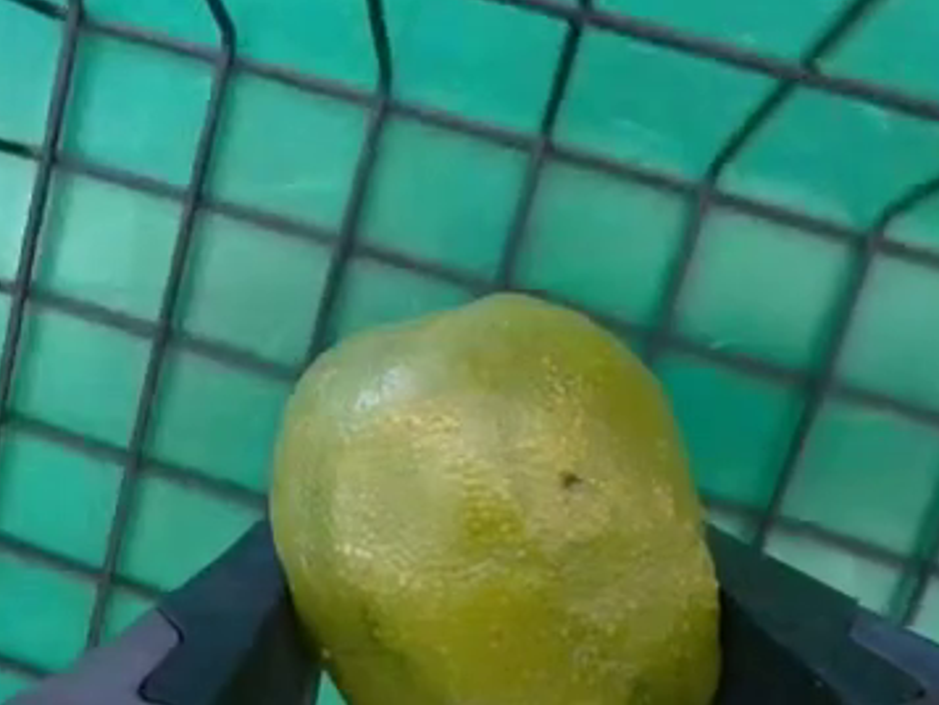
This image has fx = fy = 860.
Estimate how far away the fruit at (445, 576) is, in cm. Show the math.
Real size ≈ 3.9 cm
Edges: (304, 618), (695, 502)
Size in the image = √((695 - 304)² + (618 - 502)²) = 408 px
Distance from the camera = focal length · real size / size in the image = 860 · 3.9 / 408 = 8.2 cm
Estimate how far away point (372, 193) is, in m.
0.15
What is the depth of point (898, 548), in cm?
14.9
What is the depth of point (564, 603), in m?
0.08
